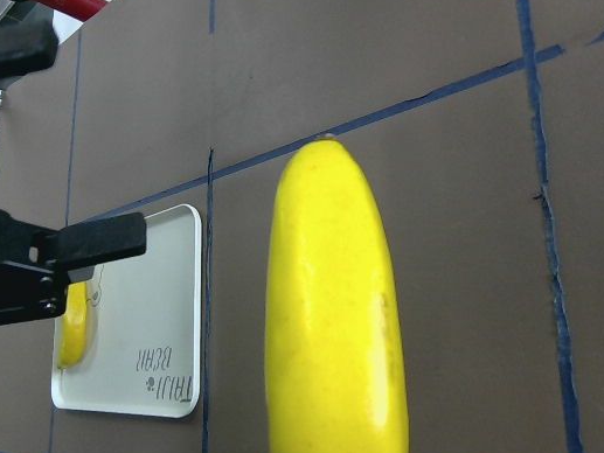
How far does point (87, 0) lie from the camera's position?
3.785 feet

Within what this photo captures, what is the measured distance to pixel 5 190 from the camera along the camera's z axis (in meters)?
1.19

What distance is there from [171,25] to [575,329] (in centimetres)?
69.9

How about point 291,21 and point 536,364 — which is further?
point 291,21

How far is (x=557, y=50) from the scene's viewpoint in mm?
424

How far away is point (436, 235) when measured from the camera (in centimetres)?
46.6

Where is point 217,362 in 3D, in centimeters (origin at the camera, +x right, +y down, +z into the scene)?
(-9.9, 16.0, 62.7)

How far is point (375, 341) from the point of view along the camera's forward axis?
13.9 cm

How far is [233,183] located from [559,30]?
1.256 ft

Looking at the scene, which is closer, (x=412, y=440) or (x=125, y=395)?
(x=412, y=440)

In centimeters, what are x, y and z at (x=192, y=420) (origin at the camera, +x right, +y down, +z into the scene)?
(-13.2, 23.4, 64.0)

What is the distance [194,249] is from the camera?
68.5cm

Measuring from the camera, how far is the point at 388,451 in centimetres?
13.1

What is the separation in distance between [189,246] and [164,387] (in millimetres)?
183

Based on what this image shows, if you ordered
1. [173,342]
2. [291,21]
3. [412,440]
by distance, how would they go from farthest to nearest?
[173,342] → [291,21] → [412,440]

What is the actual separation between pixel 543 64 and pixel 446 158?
0.10 meters

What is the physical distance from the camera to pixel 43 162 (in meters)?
1.07

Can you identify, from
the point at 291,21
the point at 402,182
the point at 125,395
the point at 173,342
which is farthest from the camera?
the point at 125,395

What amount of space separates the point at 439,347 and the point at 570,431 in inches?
4.40

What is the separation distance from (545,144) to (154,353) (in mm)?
535

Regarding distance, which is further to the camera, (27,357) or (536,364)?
(27,357)

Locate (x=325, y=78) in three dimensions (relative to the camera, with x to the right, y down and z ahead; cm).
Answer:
(2.5, -15.9, 58.6)

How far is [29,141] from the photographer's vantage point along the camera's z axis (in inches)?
44.93
